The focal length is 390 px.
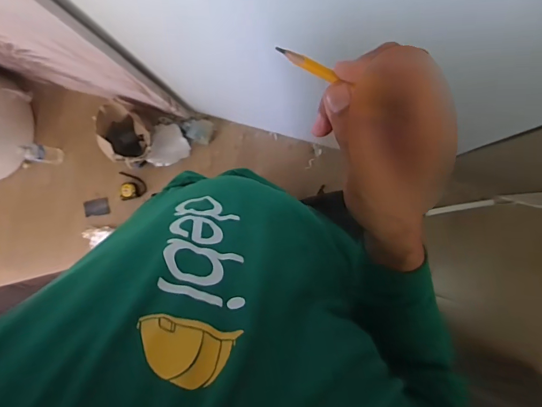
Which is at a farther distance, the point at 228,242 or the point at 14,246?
the point at 14,246

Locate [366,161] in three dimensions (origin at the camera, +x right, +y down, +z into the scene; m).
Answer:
(0.062, -0.027, 0.254)

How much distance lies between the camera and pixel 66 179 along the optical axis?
5.010 ft

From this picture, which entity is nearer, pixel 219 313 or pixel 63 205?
pixel 219 313

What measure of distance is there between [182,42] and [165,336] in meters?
0.883

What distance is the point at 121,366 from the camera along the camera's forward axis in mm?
189

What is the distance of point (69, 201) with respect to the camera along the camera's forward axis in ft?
5.041

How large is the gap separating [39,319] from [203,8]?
0.848 meters

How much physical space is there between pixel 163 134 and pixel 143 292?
4.451 feet

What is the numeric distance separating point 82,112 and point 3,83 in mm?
267

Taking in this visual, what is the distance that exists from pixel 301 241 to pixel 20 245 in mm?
1537

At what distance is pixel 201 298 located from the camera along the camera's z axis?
0.263 meters

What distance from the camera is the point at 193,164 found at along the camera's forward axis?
4.973 ft

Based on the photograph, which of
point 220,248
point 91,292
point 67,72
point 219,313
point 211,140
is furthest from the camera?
point 211,140

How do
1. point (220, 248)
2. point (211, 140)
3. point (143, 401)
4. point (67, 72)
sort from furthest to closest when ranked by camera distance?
1. point (211, 140)
2. point (67, 72)
3. point (220, 248)
4. point (143, 401)

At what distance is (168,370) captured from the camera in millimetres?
200

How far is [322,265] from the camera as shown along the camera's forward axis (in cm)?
41.7

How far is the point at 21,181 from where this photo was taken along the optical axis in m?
1.555

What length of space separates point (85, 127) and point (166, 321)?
1.513 metres

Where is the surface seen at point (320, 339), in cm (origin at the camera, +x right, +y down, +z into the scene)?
(3.8, 10.4, 30.1)

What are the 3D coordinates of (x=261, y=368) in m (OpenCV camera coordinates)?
(-0.006, 0.097, 0.232)

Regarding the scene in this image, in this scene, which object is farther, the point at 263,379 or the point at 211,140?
the point at 211,140

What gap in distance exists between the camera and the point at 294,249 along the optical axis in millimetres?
393
